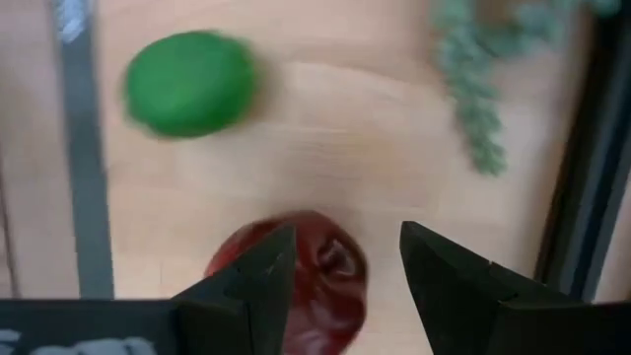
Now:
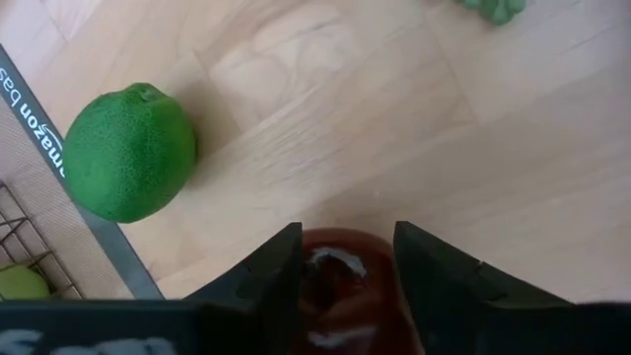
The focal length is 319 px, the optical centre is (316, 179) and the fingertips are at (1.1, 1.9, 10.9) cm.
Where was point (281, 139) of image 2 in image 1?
[308, 145]
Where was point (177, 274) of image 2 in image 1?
[140, 187]
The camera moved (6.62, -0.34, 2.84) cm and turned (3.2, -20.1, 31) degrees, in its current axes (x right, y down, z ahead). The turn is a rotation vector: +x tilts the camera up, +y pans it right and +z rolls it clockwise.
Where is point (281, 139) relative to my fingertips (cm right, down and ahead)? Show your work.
Same point in image 1: (308, 145)
Lens distortion: small
Without the rotation = (308, 145) rotated by (-3.2, 20.1, -31) degrees = (405, 140)
Disparity in x = 405 - 281 = 124 px
Pixels from centre = 405 - 316 = 89 px
Depth = (focal length · move right - pixels from centre · move ahead) / disparity = (319 · 6.62 - 89 · 2.84) / 124 = (2111.78 - 252.76) / 124 = 1859.02 / 124 = 15.0 cm
Right of the camera = (x - centre x) · depth / focal length = (281 - 316) · 15.0 / 319 = -1.6 cm
Down from the camera = (y - centre y) · depth / focal length = (139 - 179) · 15.0 / 319 = -1.9 cm
Offset = (right, down, depth) - fingertips = (-1.6, -1.9, 15.0) - (1.1, 1.9, 10.9) = (-2.7, -3.8, 4.1) cm
Is that point where the fingertips would close? no
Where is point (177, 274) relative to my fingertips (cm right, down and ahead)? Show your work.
Same point in image 1: (140, 187)
Lens distortion: small
Without the rotation = (140, 187) rotated by (-3.2, 20.1, -31) degrees = (291, 255)
Disparity in x = 291 - 177 = 114 px
Pixels from centre = 291 - 316 = -25 px
Depth = (focal length · move right - pixels from centre · move ahead) / disparity = (319 · 6.62 - (-25) · 2.84) / 114 = (2111.78 - (-71)) / 114 = 2182.78 / 114 = 19.1 cm
Right of the camera = (x - centre x) · depth / focal length = (177 - 316) · 19.1 / 319 = -8.3 cm
Down from the camera = (y - centre y) · depth / focal length = (274 - 179) · 19.1 / 319 = 5.7 cm
Offset = (right, down, depth) - fingertips = (-8.3, 5.7, 19.1) - (1.1, 1.9, 10.9) = (-9.4, 3.8, 8.2) cm
Is that point where the fingertips would close? no
